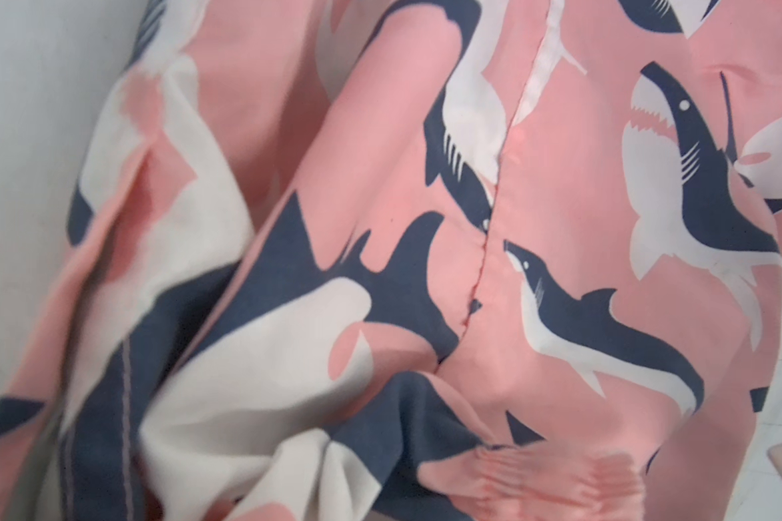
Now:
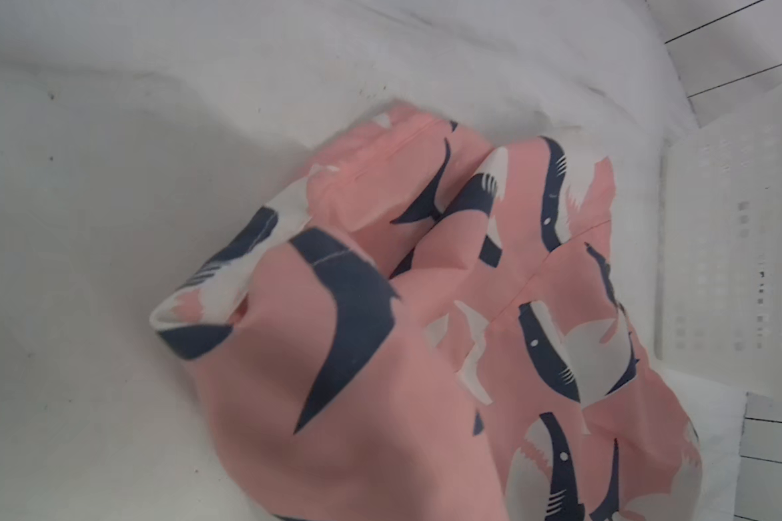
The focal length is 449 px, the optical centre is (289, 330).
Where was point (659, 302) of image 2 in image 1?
hidden
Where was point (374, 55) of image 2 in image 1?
out of view
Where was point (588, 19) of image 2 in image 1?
out of view
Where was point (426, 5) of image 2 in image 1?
out of view
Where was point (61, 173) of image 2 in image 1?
out of view
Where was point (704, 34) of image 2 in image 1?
out of view
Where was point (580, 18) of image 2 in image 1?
out of view
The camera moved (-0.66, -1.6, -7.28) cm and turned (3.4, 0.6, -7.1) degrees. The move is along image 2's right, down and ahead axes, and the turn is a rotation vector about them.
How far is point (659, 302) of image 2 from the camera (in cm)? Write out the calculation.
Same point in image 1: hidden, so can't triangulate
Depth by eye ~ 43.3 cm
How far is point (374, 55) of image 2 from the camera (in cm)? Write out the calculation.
Same point in image 1: out of view, so can't triangulate
Depth by eye ~ 20.8 cm
